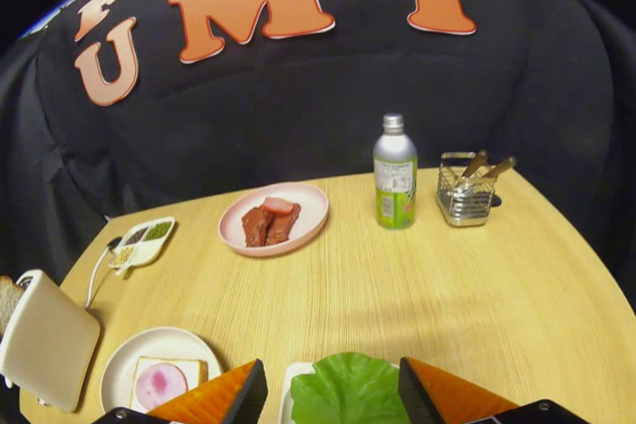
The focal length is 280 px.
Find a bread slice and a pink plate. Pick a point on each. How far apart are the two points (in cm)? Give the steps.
Bread slice: at (193, 368), depth ≈ 26.1 cm
Pink plate: at (303, 194), depth ≈ 54.8 cm
Difference across the image ≈ 30.0 cm
Depth difference = 54.8 − 26.1 = 28.7 cm
Straight-line distance = √(difference across the image² + depth difference²) = √(30.0² + 28.7²) = 41.5 cm
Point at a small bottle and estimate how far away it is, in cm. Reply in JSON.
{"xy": [394, 149], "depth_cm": 33.4}
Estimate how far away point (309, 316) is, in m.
0.34
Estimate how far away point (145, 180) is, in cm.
80.2
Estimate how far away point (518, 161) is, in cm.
57.7
